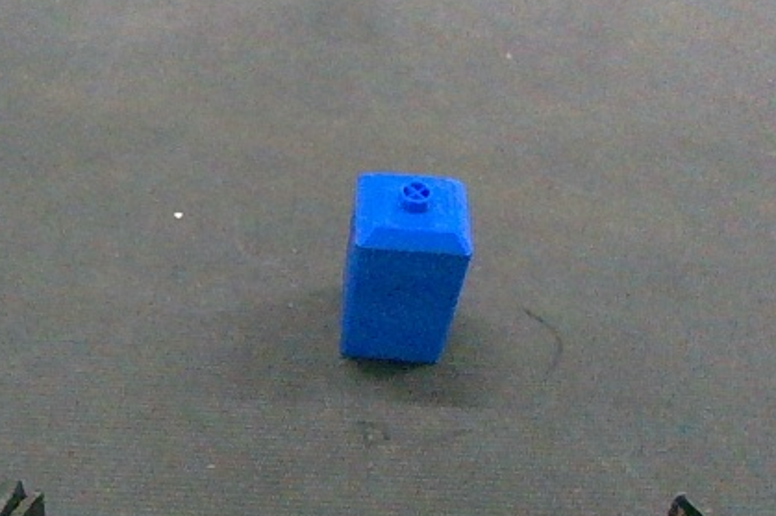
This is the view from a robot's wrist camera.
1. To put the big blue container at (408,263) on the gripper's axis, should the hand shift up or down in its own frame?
down
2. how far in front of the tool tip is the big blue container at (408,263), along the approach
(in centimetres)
18.0 cm
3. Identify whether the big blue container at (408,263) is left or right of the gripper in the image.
right
